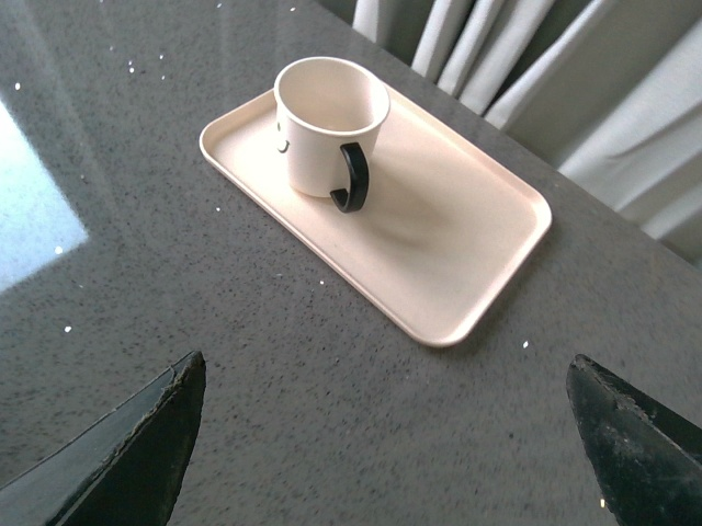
Set the gripper width for the mug: how wide is it? Answer: roughly 7.2cm
Before I go further, how long is the mug? Answer: roughly 10.5cm
How far back from the lens is the mug? Answer: roughly 35.4cm
